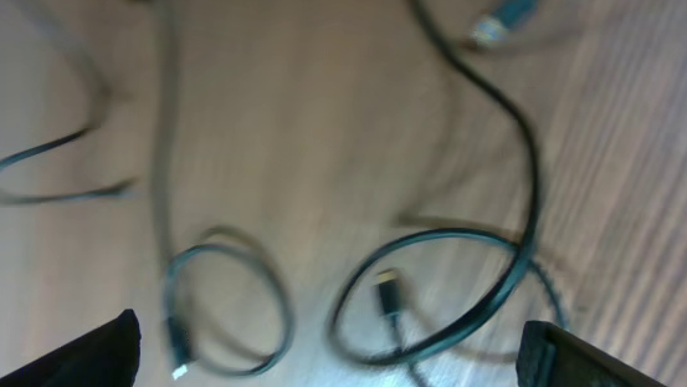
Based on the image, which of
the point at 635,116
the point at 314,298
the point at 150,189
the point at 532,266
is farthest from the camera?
the point at 150,189

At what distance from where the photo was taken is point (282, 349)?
30.3 centimetres

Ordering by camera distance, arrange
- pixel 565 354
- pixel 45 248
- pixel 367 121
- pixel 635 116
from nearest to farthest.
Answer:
pixel 565 354, pixel 635 116, pixel 367 121, pixel 45 248

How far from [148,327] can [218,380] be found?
95 mm

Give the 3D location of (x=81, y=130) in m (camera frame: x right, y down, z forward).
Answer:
(-0.272, -0.066, 0.409)

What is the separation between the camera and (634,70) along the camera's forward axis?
19.1 centimetres

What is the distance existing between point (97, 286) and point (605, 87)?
469 millimetres

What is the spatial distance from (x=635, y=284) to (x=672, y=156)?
0.207ft

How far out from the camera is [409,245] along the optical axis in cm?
25.0

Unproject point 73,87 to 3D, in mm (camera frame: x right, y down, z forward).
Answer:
(-280, -110, 409)

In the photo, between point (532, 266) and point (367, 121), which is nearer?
point (532, 266)

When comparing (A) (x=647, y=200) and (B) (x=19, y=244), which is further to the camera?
(B) (x=19, y=244)

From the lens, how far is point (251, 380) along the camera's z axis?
0.320 meters

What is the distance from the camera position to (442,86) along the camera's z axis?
0.764 feet

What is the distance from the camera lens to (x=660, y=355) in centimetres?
19.5

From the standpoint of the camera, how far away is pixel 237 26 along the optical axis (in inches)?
11.78

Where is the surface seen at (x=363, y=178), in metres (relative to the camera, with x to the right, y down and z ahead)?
(0.013, -0.010, 0.261)

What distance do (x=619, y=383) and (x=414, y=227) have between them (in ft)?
0.593

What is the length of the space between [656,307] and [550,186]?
7.4 cm

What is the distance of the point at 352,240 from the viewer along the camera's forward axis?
26.8 cm

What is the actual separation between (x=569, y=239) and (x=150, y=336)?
36.3 cm

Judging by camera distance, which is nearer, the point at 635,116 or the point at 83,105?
the point at 635,116

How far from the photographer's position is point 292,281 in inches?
11.55
